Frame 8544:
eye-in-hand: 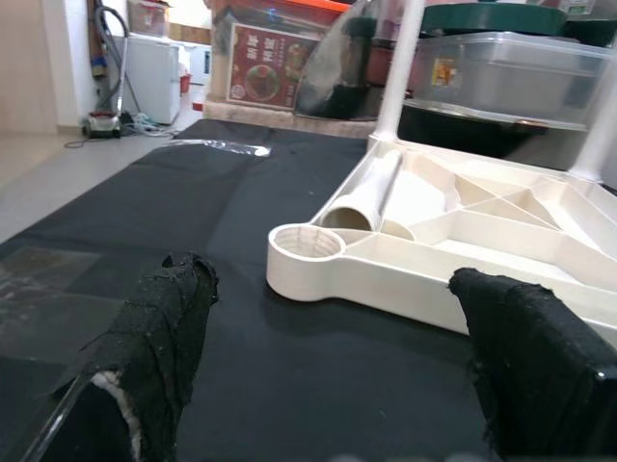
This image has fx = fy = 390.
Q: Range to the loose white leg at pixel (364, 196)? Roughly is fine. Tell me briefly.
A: Around 35 cm.
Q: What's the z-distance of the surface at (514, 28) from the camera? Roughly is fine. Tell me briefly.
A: Maybe 75 cm.
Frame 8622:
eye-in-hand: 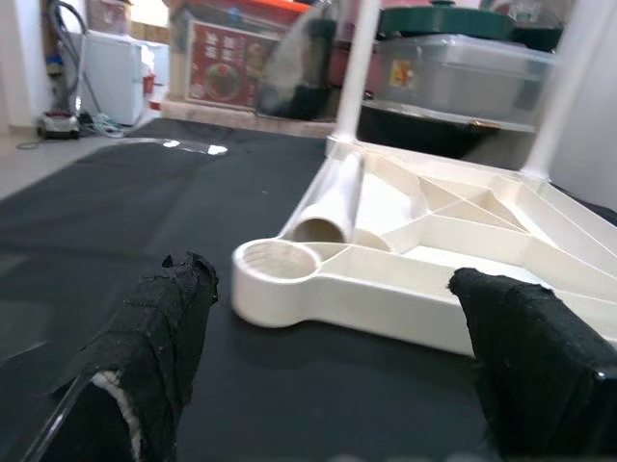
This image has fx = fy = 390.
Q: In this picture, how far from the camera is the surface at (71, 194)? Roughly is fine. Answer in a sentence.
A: I'd say 37 cm.
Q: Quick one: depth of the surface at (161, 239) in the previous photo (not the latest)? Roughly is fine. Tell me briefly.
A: Roughly 33 cm.
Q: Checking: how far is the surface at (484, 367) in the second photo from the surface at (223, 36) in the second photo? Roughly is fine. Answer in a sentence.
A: That's roughly 105 cm.
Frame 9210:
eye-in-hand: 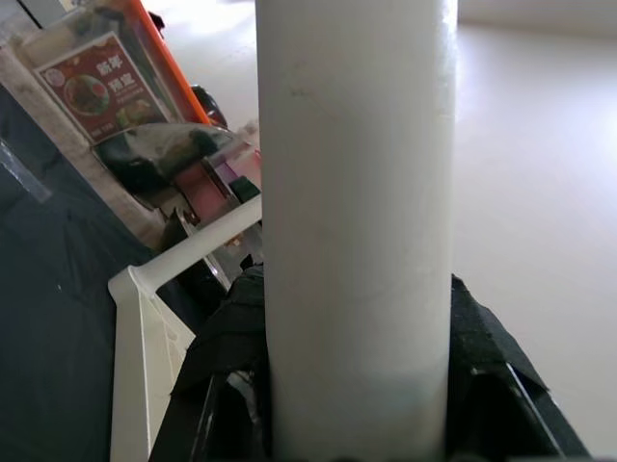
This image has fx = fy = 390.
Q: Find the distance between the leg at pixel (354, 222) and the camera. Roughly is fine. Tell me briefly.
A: Depth: 5 cm.
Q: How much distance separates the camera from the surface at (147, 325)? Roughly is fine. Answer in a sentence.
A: I'd say 50 cm.
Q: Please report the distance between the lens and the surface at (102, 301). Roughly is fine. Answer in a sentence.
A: That's 49 cm.
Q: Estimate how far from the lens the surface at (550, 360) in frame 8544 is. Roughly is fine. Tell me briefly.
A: Looks like 7 cm.
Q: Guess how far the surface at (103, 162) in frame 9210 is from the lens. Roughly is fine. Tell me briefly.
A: 95 cm from the camera.
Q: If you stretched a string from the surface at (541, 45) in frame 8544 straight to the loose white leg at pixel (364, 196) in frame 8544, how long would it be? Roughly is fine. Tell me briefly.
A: ~62 cm
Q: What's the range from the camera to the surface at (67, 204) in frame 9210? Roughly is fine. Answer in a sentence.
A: The camera is 57 cm from the surface at (67, 204) in frame 9210.
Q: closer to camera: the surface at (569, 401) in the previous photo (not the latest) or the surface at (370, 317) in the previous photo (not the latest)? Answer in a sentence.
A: The closer one is the surface at (569, 401) in the previous photo (not the latest).
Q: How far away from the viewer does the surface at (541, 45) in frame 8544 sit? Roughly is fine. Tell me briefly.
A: 73 cm.
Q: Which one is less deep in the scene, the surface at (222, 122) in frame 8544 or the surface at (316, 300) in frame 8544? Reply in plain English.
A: The surface at (316, 300) in frame 8544, by the look of it.
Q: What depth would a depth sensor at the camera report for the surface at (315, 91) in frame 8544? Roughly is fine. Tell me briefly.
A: Roughly 103 cm from the viewpoint.
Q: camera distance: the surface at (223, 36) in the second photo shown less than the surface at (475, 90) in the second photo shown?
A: no
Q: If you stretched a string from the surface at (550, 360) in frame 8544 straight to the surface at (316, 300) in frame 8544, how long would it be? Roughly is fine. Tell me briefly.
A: Estimated: 22 cm.
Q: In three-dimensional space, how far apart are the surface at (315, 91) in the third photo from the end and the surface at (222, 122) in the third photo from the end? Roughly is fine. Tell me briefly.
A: 35 cm or so.
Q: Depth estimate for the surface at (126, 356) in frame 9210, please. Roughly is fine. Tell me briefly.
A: Roughly 43 cm from the viewpoint.
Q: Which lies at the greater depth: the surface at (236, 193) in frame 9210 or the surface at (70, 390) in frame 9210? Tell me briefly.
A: the surface at (236, 193) in frame 9210
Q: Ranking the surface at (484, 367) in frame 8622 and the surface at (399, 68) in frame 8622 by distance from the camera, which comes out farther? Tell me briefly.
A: The surface at (399, 68) in frame 8622, I'd say.
